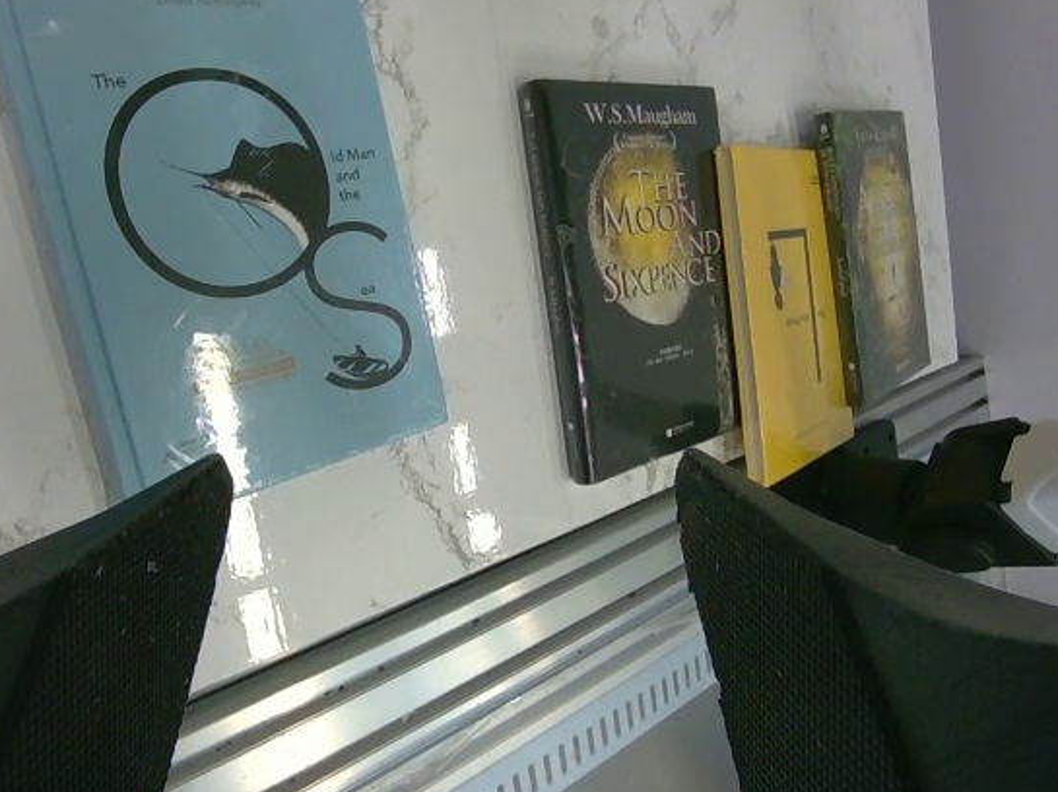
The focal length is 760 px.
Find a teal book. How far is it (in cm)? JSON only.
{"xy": [195, 101], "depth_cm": 29.5}
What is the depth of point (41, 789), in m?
0.082
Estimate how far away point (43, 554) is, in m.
0.095
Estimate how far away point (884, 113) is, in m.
0.594
